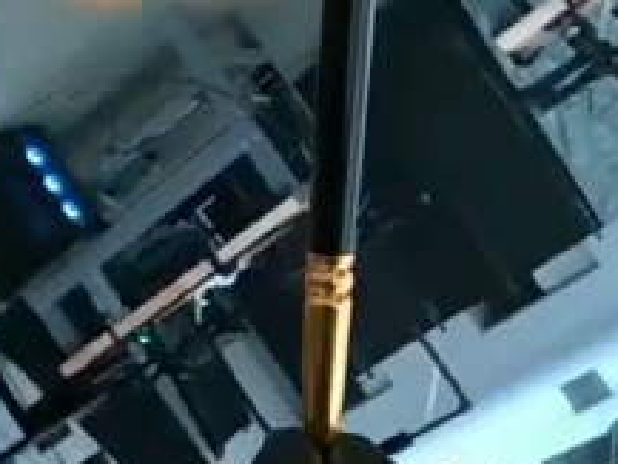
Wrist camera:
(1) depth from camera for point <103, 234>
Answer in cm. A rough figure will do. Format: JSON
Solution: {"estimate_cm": 333}
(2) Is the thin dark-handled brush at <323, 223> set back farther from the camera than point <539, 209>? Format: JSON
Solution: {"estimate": false}
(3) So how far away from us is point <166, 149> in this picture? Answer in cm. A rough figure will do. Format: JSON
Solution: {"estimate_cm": 350}
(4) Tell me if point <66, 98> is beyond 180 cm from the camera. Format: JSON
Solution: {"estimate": true}
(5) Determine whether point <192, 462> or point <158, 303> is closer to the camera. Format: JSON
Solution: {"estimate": "point <158, 303>"}
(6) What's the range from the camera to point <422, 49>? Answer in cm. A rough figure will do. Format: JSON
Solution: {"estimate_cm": 342}
